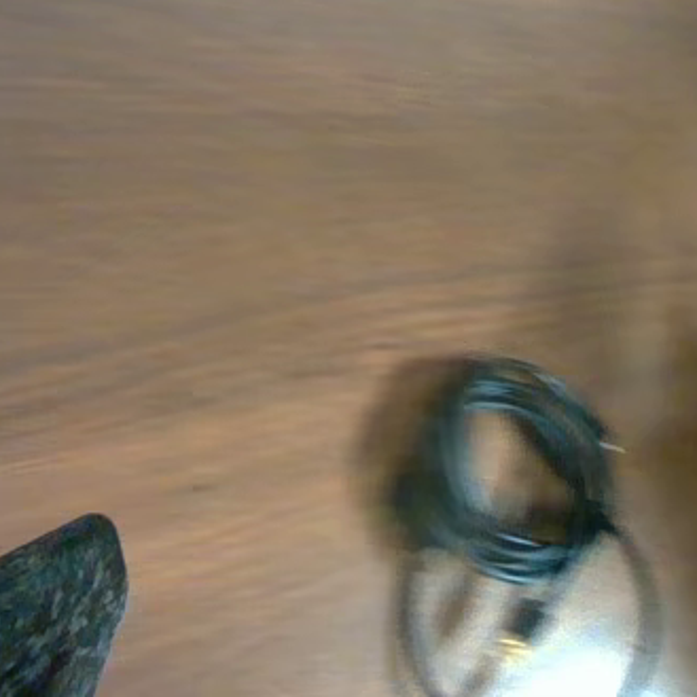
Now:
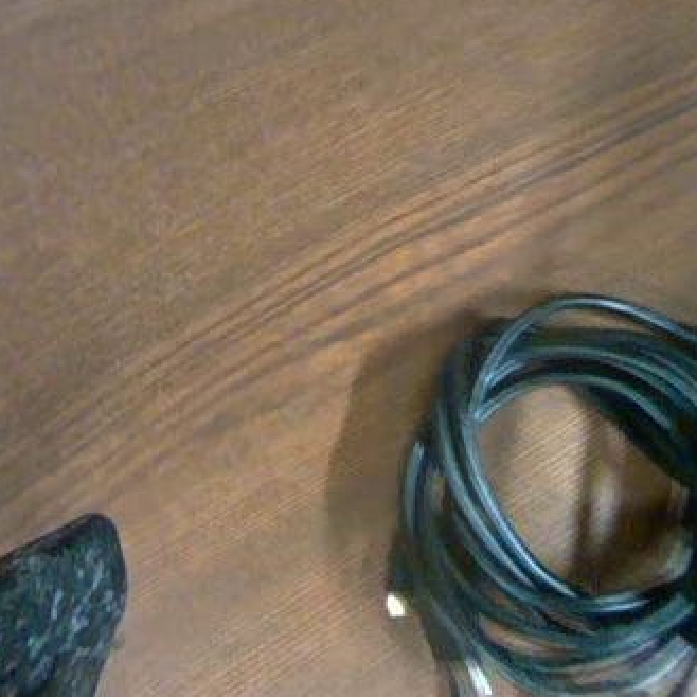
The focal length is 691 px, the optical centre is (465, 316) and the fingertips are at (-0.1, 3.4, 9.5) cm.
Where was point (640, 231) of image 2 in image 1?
[564, 347]
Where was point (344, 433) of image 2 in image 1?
[373, 404]
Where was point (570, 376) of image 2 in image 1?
[518, 410]
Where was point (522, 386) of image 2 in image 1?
[488, 407]
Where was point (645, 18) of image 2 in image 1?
[584, 235]
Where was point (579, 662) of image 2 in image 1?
[502, 561]
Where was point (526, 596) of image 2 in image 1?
[480, 520]
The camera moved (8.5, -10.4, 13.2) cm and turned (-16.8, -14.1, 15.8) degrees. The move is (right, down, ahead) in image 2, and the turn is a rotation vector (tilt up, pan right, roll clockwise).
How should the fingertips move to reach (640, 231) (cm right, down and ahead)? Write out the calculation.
In image 1: (564, 347)
Lens distortion: small
With the camera's turn undone = (564, 347) rotated by (16.8, 14.1, -15.8) degrees = (730, 80)
Parallax in y = 80 - 231 = -151 px
Pixels from centre = 80 - 316 = -236 px
Depth = (focal length * move down - pixels from centre * move ahead) / parallax = (691 * (-10.4) - (-236) * 13.2) / (-151) = (-7186.4 - (-3115.2)) / (-151) = -4071.2 / (-151) = 27.0 cm
Right of the camera = (x - centre x) * depth / focal length = (640 - 465) * 27.0 / 691 = 6.8 cm
Down from the camera = (y - centre y) * depth / focal length = (231 - 316) * 27.0 / 691 = -3.3 cm
Offset = (right, down, depth) - fingertips = (6.8, -3.3, 27.0) - (-0.1, 3.4, 9.5) = (6.9, -6.7, 17.5) cm
If I closed now, would that point be between the fingertips? no
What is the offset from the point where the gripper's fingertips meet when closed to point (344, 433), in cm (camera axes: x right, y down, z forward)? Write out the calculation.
In image 1: (373, 404)
Lens distortion: small
With the camera's turn undone = (373, 404) rotated by (16.8, 14.1, -15.8) degrees = (542, 200)
Parallax in y = 200 - 433 = -233 px
Pixels from centre = 200 - 316 = -116 px
Depth = (focal length * move down - pixels from centre * move ahead) / parallax = (691 * (-10.4) - (-116) * 13.2) / (-233) = (-7186.4 - (-1531.2)) / (-233) = -5655.2 / (-233) = 24.3 cm
Right of the camera = (x - centre x) * depth / focal length = (344 - 465) * 24.3 / 691 = -4.3 cm
Down from the camera = (y - centre y) * depth / focal length = (433 - 316) * 24.3 / 691 = 4.1 cm
Offset = (right, down, depth) - fingertips = (-4.3, 4.1, 24.3) - (-0.1, 3.4, 9.5) = (-4.2, 0.7, 14.8) cm
If I closed now, would that point be between the fingertips? no
